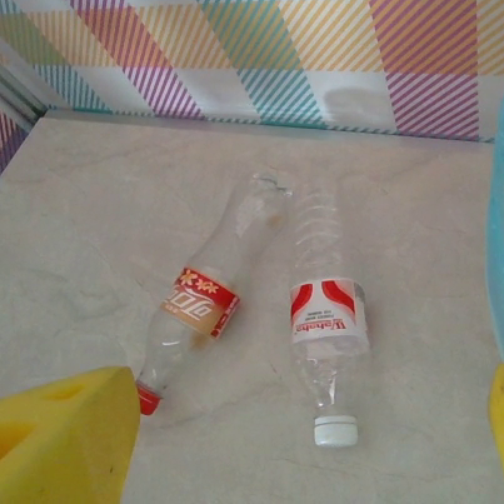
- To keep the white-capped bottle at (329, 323) from colliding with the red-label bottle at (200, 302), which sideways direction in the image should it not be moved, right or left?
- left
- Which side of the image centre has room free of the white-capped bottle at (329, 323), left or right?
- left
